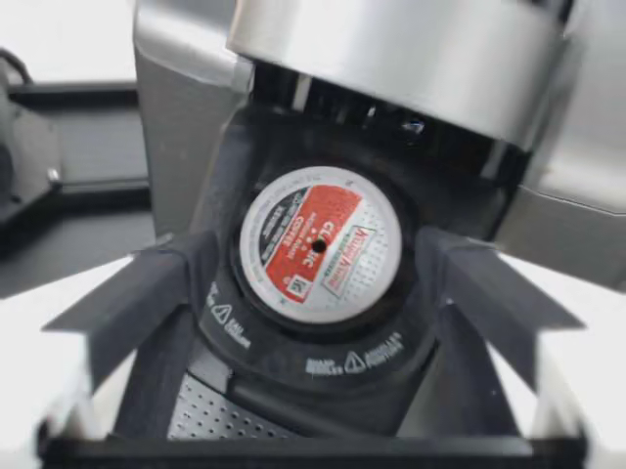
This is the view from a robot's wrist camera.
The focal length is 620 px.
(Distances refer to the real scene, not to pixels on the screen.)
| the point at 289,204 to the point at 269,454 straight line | 0.136m. |
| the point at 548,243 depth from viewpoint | 0.256m. |
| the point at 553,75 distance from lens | 0.178m. |
